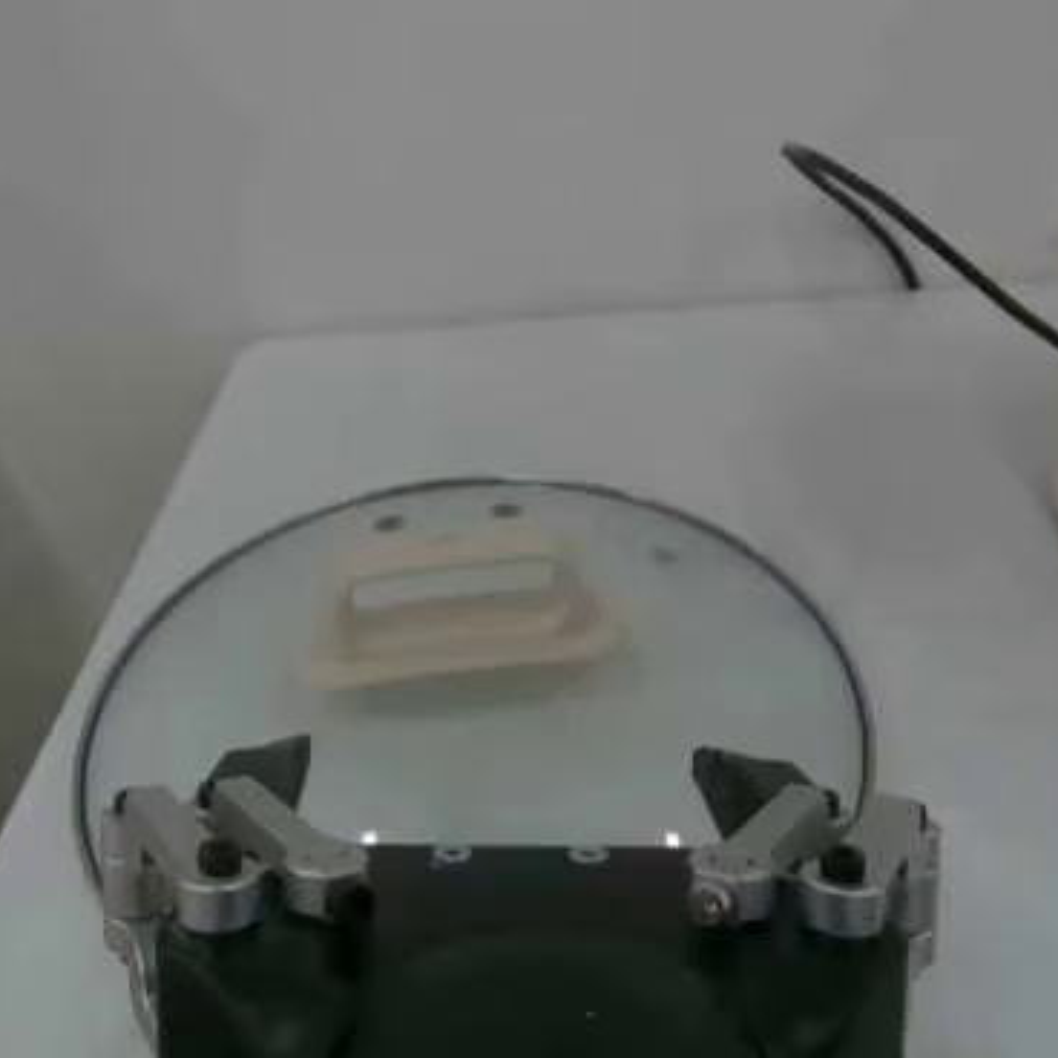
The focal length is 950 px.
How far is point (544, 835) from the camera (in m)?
0.300
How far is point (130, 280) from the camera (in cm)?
63.4
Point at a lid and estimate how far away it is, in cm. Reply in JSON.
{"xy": [510, 636], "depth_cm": 32.7}
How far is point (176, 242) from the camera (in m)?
0.619
